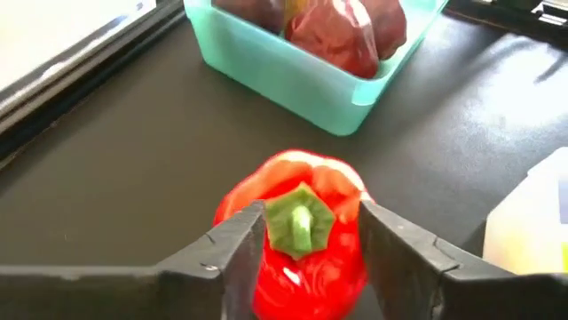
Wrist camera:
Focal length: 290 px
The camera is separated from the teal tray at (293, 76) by 22 cm.
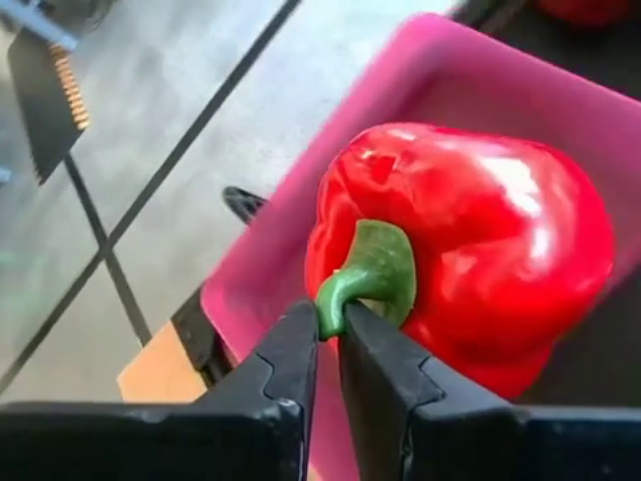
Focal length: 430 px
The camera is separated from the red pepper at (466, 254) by 10 cm.
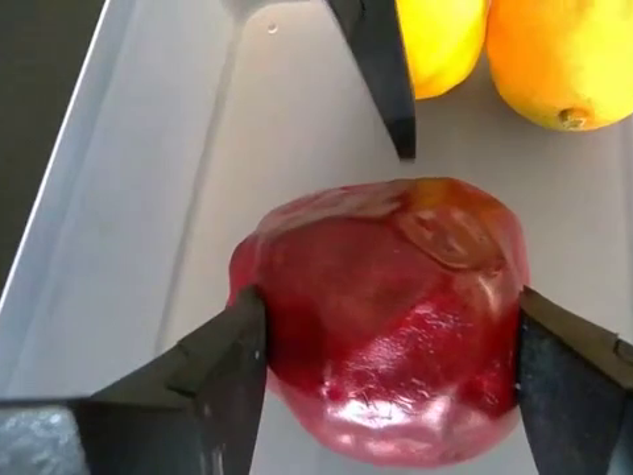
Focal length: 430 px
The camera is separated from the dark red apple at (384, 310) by 9 cm.
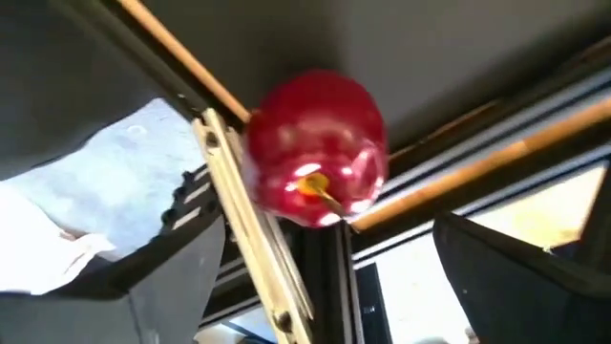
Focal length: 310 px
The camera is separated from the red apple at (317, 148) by 12 cm.
